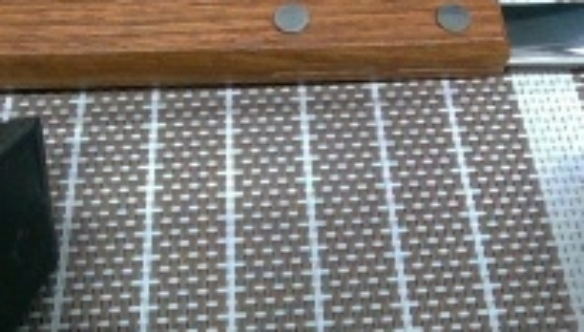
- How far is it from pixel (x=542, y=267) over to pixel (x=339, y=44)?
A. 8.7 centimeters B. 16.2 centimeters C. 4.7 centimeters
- C
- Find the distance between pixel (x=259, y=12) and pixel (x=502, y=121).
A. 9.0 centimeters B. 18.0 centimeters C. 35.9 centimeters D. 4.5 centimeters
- D
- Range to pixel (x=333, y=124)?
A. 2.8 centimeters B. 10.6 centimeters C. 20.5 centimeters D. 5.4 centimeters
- B
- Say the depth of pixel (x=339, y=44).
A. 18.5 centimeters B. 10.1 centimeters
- B
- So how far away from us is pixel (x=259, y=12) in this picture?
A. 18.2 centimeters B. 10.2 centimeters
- B
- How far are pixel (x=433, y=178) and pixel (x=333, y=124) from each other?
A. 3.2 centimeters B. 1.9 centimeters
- B
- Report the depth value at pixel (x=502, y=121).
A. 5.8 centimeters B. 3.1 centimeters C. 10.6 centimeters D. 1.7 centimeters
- C
